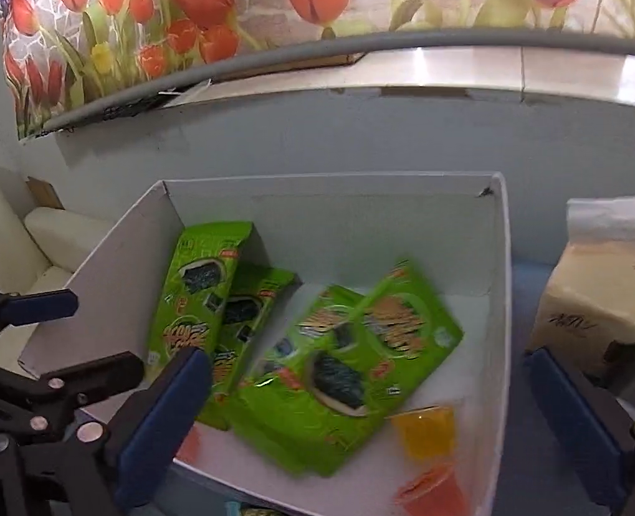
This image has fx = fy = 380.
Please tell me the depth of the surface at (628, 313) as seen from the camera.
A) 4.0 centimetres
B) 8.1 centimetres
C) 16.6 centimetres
C) 16.6 centimetres
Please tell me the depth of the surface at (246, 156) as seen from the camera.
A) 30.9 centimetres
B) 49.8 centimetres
B) 49.8 centimetres
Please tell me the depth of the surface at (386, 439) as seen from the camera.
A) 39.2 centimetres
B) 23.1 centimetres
B) 23.1 centimetres
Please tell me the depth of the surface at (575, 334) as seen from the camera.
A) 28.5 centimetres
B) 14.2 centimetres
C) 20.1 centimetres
C) 20.1 centimetres
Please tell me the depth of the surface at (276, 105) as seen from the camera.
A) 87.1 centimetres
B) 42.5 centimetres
B) 42.5 centimetres
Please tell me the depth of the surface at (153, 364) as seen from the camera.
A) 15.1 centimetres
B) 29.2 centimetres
B) 29.2 centimetres
